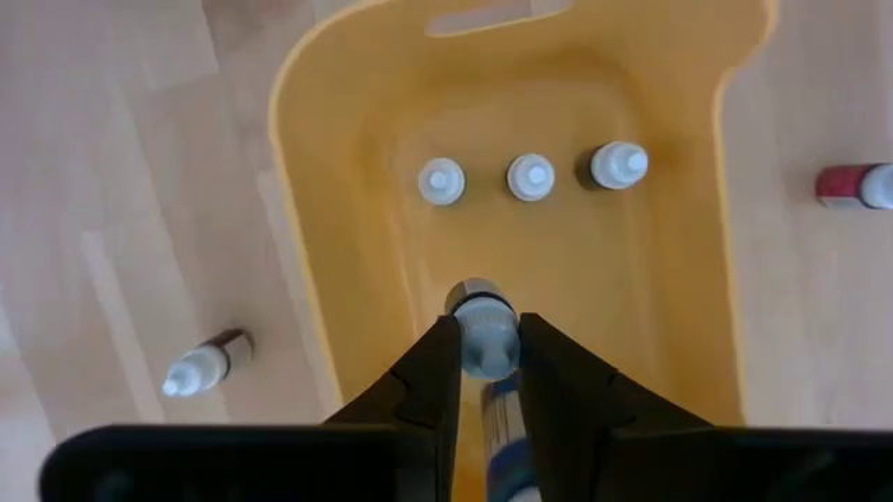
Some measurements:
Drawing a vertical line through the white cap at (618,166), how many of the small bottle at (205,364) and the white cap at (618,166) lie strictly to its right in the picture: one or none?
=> none
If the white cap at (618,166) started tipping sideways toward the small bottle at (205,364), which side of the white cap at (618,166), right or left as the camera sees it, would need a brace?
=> left
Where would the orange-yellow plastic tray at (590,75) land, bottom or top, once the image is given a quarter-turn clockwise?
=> bottom
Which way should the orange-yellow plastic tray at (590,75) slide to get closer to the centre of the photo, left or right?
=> left
